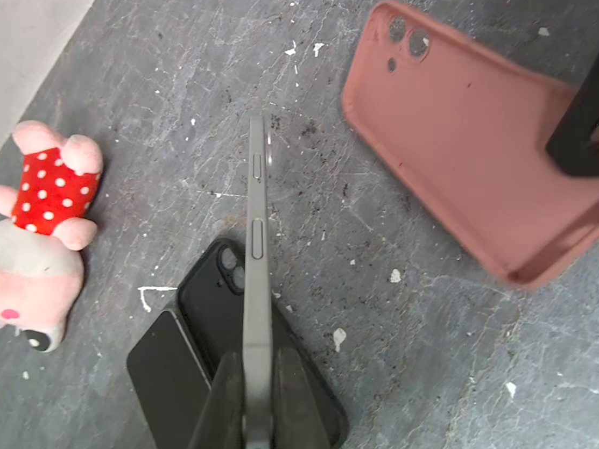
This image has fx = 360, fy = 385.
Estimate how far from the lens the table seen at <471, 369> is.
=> 21.4cm
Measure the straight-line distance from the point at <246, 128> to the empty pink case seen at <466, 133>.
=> 17.5cm
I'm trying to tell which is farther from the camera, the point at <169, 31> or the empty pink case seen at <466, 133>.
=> the point at <169, 31>
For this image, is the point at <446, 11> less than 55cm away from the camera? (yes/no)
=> yes
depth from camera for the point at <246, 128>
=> 29.8cm
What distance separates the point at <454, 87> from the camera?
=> 18.3cm
